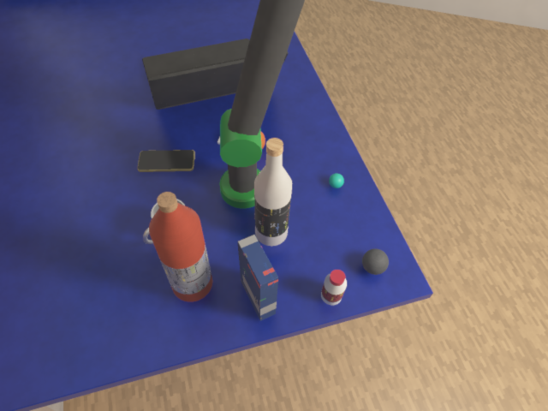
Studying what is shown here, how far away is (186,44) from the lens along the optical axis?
141.4cm

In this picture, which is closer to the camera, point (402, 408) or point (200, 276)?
point (200, 276)

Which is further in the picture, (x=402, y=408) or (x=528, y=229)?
(x=528, y=229)

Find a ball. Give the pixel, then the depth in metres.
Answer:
[375, 261], 0.914 metres

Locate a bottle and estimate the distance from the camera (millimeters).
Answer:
(334, 287), 853 millimeters

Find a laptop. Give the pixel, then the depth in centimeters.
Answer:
(196, 79), 108.8 centimeters

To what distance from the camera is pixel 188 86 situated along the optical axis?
1.13m

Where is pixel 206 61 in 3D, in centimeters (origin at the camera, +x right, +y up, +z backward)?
(-21.1, 45.4, -135.0)

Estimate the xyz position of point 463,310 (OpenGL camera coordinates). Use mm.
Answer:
(747, -413, -1689)

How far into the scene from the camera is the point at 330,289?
0.86m

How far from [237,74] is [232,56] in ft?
0.87

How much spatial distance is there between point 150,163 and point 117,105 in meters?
0.26

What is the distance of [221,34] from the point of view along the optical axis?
57.15 inches

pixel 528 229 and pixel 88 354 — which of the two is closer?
pixel 88 354

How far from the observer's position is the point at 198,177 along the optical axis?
43.26 inches

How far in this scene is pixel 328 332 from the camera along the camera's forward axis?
1.62 m

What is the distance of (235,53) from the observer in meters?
1.38

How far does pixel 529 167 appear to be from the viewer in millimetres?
2124

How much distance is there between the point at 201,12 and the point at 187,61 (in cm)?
29.3

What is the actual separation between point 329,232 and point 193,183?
0.36 metres
